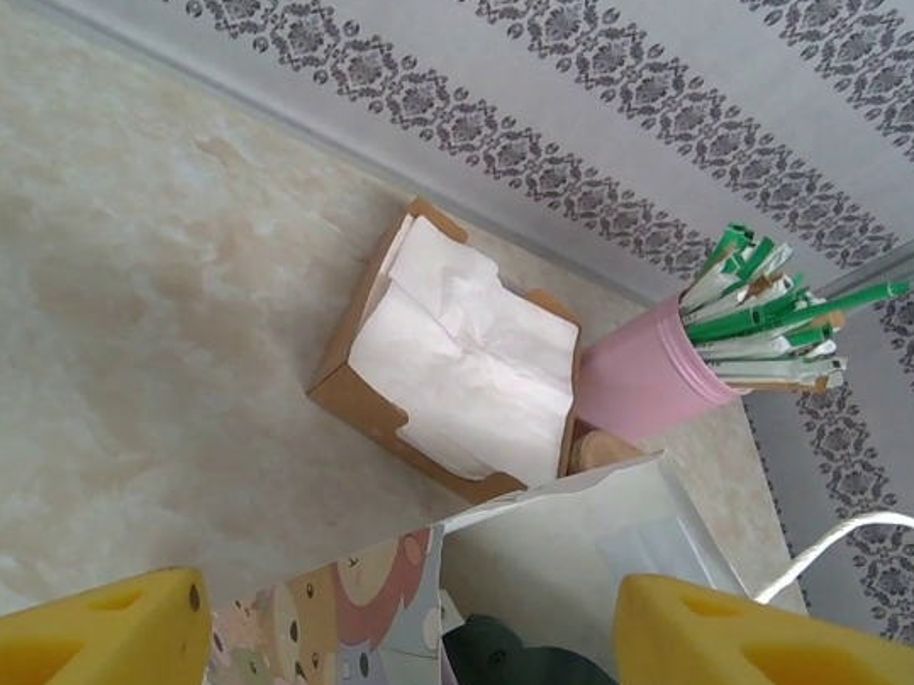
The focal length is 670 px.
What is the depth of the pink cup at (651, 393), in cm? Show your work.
True size ≈ 10.0 cm
Opposite edges: (614, 331), (672, 427)
Size in pixels = √((672 - 614)² + (427 - 331)²) = 112 px
Depth = focal length · true size / size in pixels = 670 · 10.0 / 112 = 59.8 cm
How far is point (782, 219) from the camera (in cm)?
78.4
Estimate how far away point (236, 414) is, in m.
0.45
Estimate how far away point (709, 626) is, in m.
0.07
